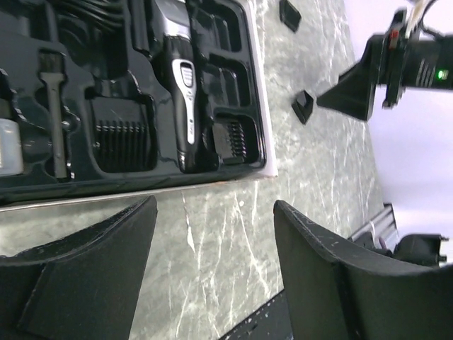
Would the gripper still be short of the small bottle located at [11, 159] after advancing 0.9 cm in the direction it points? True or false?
True.
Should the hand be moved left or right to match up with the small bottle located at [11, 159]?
left
